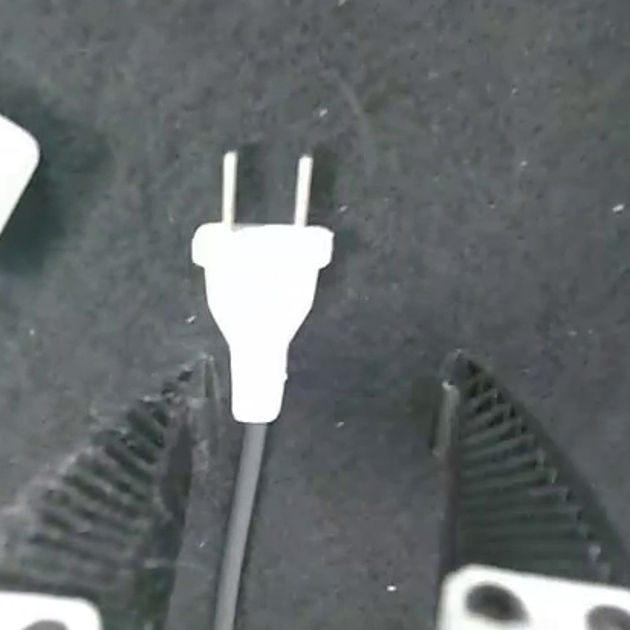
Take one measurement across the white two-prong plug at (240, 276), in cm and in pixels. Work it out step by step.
Real size ≈ 2.2 cm
Edge pixels: (195, 261), (313, 301)
Apparent size = √((313 - 195)² + (301 - 261)²) = 125 px
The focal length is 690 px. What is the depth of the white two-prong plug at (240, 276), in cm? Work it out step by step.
Depth = focal length · real size / apparent size = 690 · 2.2 / 125 = 12.1 cm
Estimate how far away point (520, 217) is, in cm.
13.2
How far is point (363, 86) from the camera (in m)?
0.121
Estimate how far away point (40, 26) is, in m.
0.115
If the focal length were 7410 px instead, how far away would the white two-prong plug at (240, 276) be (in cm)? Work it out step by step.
Depth = focal length · real size / apparent size = 7410 · 2.2 / 125 = 130.4 cm
